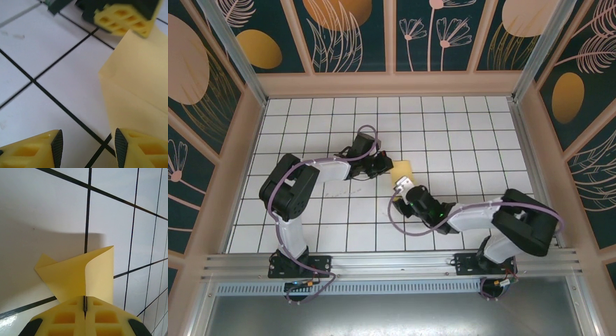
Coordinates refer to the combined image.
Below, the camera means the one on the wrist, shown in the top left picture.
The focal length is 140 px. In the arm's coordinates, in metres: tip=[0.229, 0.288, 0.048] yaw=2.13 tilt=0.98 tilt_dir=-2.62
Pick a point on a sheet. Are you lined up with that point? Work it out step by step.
Sheet: pixel (149, 80)
Where the gripper would land if lowered straight down: (86, 143)
Offset right in the image ≈ 0.067 m
Offset up in the image ≈ 0.060 m
Image right, in the arm's axes = (cos(yaw), sin(yaw)) = (cos(2.13), sin(2.13)) = (-0.531, 0.848)
Image up, in the arm's axes = (-sin(yaw), cos(yaw)) = (-0.848, -0.531)
Move = offset right × image right + offset up × image up = 0.067 × (-0.531, 0.848) + 0.060 × (-0.848, -0.531) = (-0.086, 0.025) m
New position = tip + move = (0.229, 0.288) + (-0.086, 0.025) = (0.143, 0.313) m
Distance to move = √((-0.086)² + 0.025²) = 0.090 m
Lined up (within 0.02 m)? 0.090 ≥ 0.02, so no
